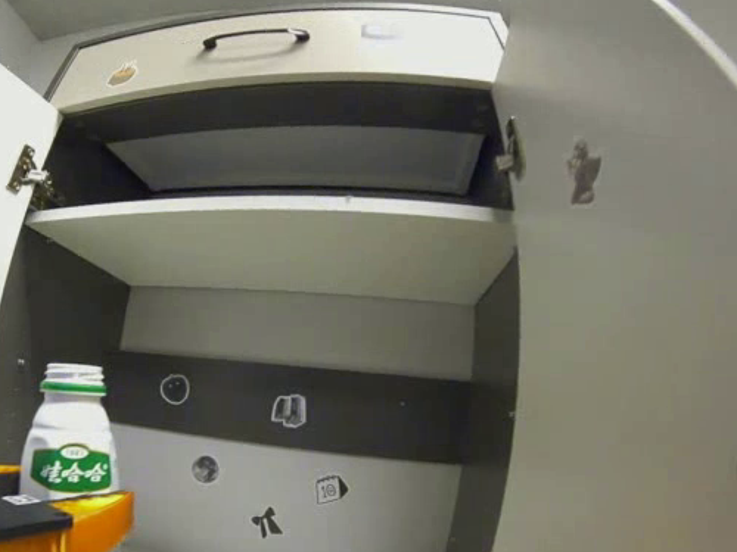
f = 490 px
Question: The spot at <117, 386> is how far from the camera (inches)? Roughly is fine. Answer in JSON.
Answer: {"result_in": 21}

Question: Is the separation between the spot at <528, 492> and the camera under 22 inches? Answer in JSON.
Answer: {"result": true}

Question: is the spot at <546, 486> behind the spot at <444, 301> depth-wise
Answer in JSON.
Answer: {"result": false}

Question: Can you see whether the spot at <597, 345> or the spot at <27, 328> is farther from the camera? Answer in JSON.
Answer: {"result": "spot at <27, 328>"}

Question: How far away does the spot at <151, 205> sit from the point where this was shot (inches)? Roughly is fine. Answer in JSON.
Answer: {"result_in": 15}

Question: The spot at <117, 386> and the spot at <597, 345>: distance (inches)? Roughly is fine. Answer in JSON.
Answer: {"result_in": 22}

